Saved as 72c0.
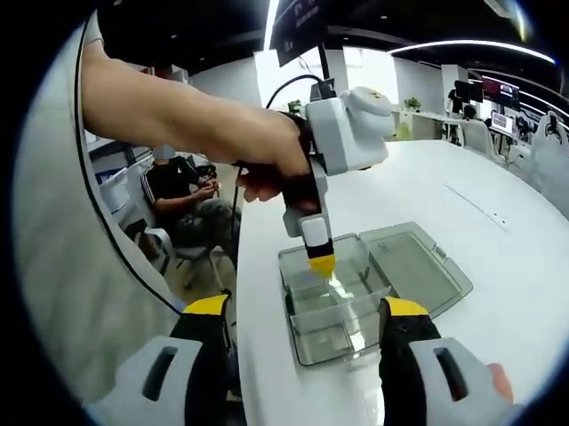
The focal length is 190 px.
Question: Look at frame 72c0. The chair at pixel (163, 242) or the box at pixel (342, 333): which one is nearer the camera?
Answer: the box

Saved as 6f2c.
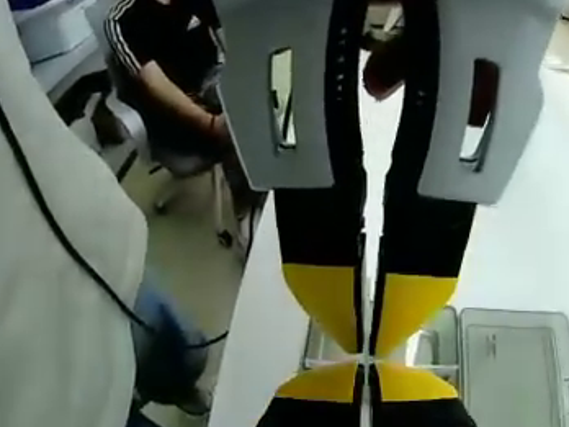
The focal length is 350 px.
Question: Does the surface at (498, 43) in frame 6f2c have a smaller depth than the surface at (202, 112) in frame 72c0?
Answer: yes

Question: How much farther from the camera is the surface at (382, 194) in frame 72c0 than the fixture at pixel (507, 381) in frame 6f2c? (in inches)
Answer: 8.5 inches

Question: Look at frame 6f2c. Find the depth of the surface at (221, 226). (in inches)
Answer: about 51.4 inches

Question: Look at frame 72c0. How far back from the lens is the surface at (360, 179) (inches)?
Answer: about 20.4 inches

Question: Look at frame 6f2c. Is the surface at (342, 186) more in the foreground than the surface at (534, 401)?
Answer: yes

